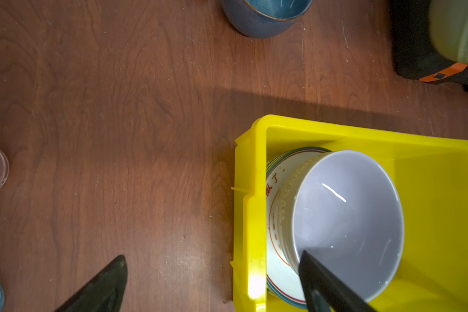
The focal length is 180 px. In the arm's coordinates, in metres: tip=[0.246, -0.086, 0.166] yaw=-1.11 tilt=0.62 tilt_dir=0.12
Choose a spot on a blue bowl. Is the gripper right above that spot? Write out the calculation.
Blue bowl: at (260, 18)
Going straight down, the gripper lands at: (185, 215)
Gap right in the picture ≈ 0.093 m
Gap up in the picture ≈ 0.248 m
Picture right, in the arm's axes = (cos(yaw), sin(yaw)) = (cos(-1.11), sin(-1.11)) = (0.445, -0.896)
Picture up, in the arm's axes = (-sin(yaw), cos(yaw)) = (0.896, 0.445)
Move = gap right * picture right + gap up * picture up = 0.093 * (0.445, -0.896) + 0.248 * (0.896, 0.445) = (0.264, 0.027) m
New position = tip + move = (0.246, -0.086) + (0.264, 0.027) = (0.510, -0.059) m
Distance to move = sqrt(0.264^2 + 0.027^2) = 0.265 m
Lined up (within 0.02 m)? 0.265 >= 0.02, so no
